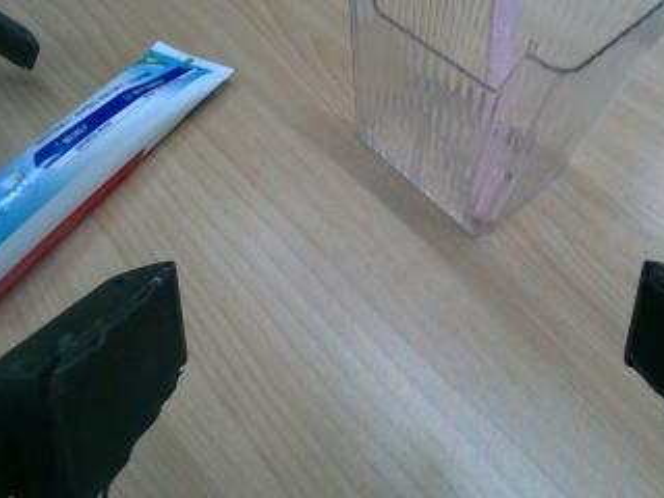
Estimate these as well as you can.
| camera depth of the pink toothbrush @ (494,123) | 167 millimetres |
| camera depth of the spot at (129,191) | 250 millimetres |
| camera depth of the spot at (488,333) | 201 millimetres |
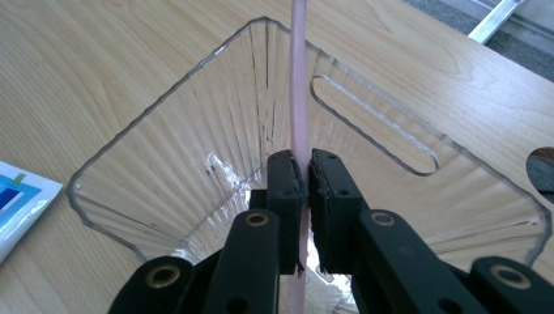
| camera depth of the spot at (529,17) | 1181 millimetres |
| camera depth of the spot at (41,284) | 169 millimetres |
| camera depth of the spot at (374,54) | 254 millimetres |
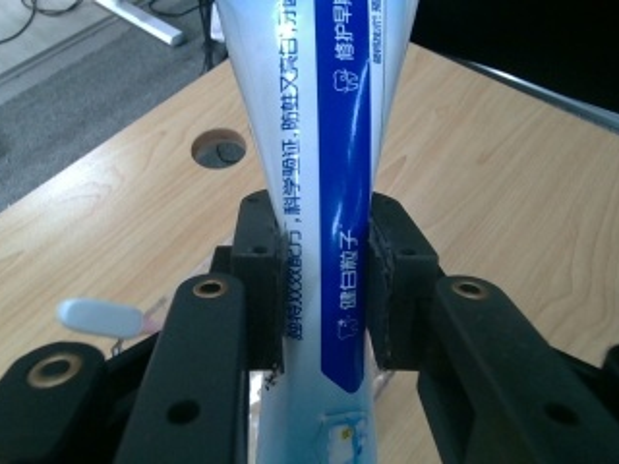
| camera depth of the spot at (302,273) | 88 millimetres |
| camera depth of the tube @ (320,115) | 85 millimetres |
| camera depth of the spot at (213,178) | 351 millimetres |
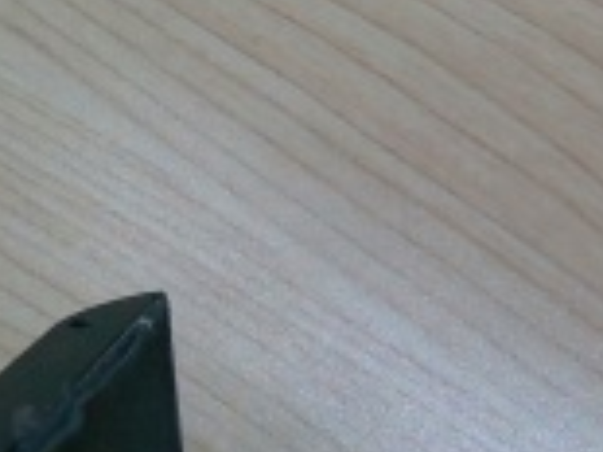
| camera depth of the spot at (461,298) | 119 millimetres |
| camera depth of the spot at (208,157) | 137 millimetres |
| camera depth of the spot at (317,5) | 152 millimetres |
